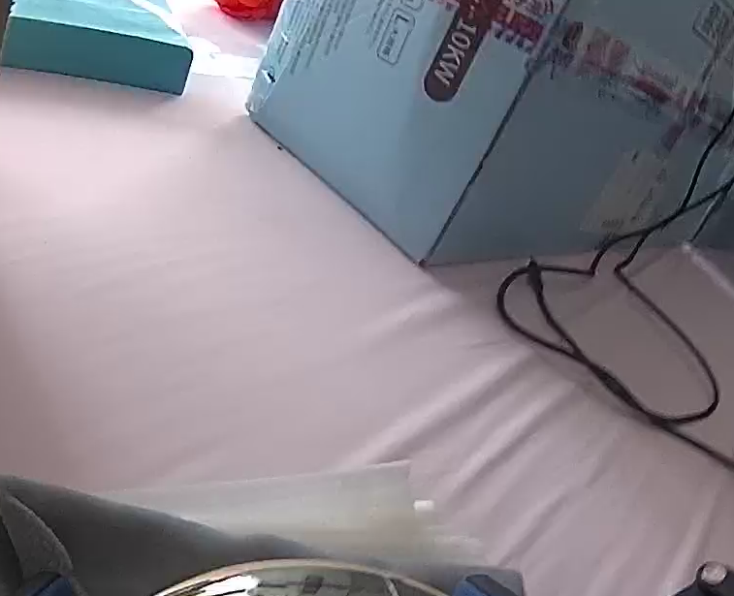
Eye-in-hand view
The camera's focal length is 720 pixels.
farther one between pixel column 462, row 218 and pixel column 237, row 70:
Pixel column 237, row 70.
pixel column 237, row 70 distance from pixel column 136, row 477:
420 mm.
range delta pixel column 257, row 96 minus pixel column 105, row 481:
266 mm.
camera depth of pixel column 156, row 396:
232 mm.
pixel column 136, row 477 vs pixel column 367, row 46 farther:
Pixel column 367, row 46.
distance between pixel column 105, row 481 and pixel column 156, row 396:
43 mm.
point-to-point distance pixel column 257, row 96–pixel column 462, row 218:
166 mm.
